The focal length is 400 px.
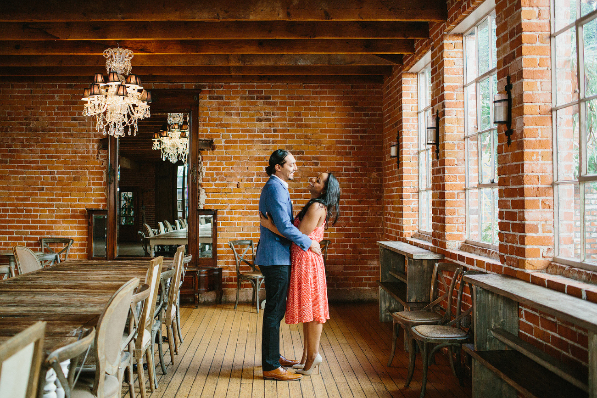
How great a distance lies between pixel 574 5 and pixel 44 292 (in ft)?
12.7

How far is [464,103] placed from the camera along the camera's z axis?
12.2ft

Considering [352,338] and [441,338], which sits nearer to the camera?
[441,338]

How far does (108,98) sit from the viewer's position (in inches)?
149

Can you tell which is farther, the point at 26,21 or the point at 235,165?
the point at 235,165

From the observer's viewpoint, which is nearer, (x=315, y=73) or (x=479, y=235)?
(x=479, y=235)

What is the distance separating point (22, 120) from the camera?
5.88 metres

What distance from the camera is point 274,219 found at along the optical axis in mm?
3086

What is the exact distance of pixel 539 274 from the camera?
2447 mm

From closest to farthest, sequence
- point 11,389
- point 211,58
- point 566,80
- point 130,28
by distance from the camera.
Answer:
point 11,389 → point 566,80 → point 130,28 → point 211,58

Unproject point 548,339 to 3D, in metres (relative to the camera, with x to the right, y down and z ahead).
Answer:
(1.44, 0.81, 2.32)

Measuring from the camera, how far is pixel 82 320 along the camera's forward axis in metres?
2.15

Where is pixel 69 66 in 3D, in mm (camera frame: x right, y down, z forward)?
(-3039, -1751, 5352)

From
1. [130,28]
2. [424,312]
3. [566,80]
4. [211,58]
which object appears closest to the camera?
[566,80]

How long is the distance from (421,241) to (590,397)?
2860mm

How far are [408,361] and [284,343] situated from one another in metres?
1.23

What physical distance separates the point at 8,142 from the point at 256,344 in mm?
4779

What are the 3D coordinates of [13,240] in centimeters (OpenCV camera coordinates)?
(-414, 60, 587)

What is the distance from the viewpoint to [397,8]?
383 centimetres

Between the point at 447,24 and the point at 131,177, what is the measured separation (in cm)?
472

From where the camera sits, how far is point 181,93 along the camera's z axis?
5.90 meters

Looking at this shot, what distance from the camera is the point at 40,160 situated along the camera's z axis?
19.3 feet

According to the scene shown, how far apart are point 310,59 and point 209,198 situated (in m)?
2.40
